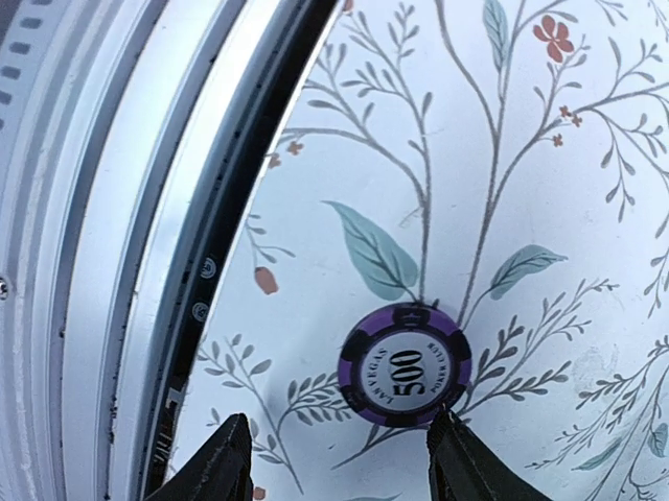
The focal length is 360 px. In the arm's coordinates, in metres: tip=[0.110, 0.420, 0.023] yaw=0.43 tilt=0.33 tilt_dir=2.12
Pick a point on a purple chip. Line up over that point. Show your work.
Purple chip: at (405, 364)
Spot straight below the gripper: (342, 407)
Gap right in the picture ~ 0.018 m
Gap up in the picture ~ 0.018 m
Picture right, in the arm's axes = (cos(yaw), sin(yaw)) = (cos(0.43), sin(0.43)) = (0.909, 0.417)
Picture up, in the arm's axes = (-sin(yaw), cos(yaw)) = (-0.417, 0.909)
Move = gap right * picture right + gap up * picture up = 0.018 * (0.909, 0.417) + 0.018 * (-0.417, 0.909) = (0.009, 0.024) m
New position = tip + move = (0.110, 0.420) + (0.009, 0.024) = (0.119, 0.444) m
Length of the move = sqrt(0.009**2 + 0.024**2) = 0.026 m
Already lined up (within 0.02 m)? 0.026 >= 0.02, so no
